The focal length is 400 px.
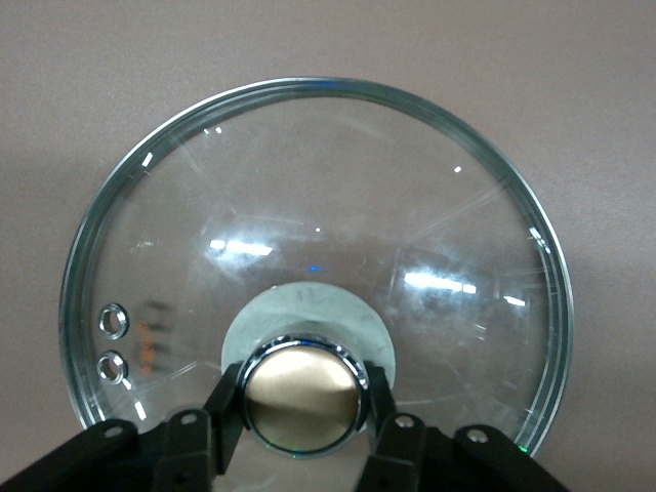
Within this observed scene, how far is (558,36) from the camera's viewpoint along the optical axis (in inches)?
7.08

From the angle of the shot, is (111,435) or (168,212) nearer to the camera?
(111,435)

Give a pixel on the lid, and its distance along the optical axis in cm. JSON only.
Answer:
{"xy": [308, 205], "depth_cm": 18.4}

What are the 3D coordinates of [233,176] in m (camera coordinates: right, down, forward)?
(-0.046, -0.034, 0.185)

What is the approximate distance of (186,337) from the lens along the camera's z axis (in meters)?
0.194

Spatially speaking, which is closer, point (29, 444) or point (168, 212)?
point (168, 212)

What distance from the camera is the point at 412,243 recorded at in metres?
0.185

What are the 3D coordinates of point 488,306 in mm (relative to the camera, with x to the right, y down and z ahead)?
(74, 27, 186)

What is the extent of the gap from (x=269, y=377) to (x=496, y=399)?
121 mm

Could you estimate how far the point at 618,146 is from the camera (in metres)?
0.185

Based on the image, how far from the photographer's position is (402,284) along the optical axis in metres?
0.186

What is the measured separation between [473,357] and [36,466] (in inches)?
6.60

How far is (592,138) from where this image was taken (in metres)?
0.185

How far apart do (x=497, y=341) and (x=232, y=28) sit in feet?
0.630

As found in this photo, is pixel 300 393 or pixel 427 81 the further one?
pixel 427 81

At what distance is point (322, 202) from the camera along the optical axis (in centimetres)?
18.4

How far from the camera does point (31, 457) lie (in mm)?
207

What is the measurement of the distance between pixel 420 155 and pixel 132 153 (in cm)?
13.4
